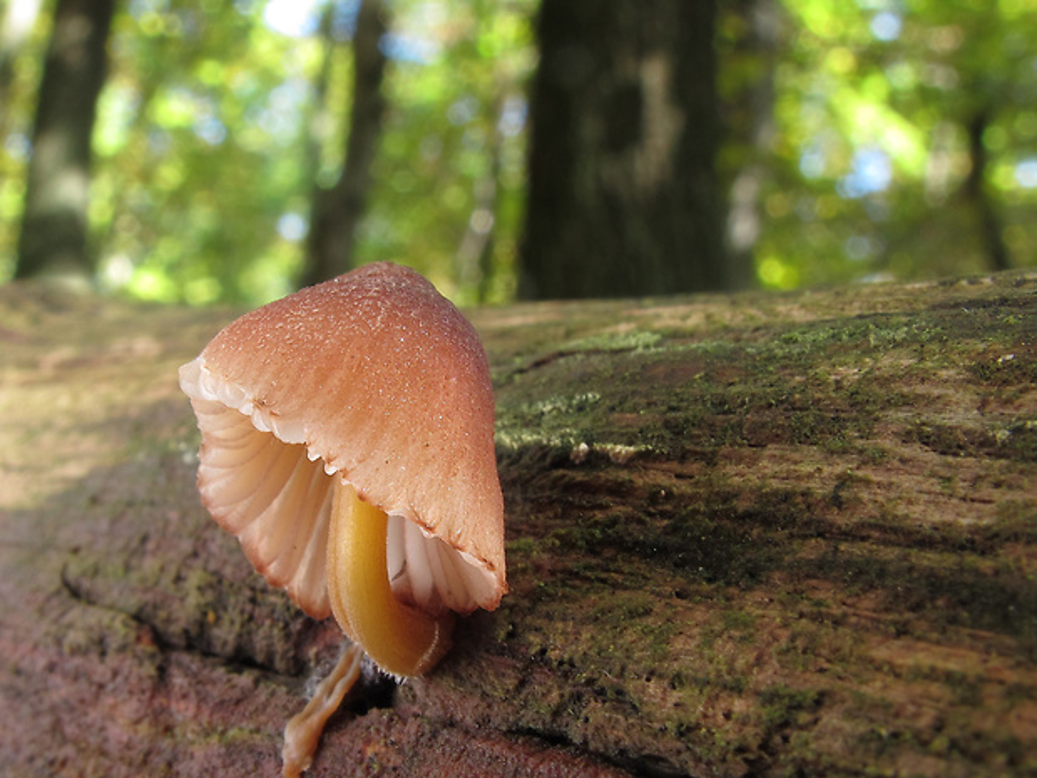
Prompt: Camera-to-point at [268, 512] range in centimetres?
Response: 8.1 cm

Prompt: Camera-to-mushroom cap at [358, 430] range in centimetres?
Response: 7.1 cm

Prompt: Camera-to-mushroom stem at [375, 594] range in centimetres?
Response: 7.4 cm

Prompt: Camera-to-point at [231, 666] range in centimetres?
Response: 8.4 cm

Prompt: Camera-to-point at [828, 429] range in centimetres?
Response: 7.8 cm

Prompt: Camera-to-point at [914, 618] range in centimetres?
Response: 7.0 cm

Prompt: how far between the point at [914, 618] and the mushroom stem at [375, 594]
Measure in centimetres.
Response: 4.0 cm

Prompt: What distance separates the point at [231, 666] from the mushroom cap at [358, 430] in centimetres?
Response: 2.8 cm

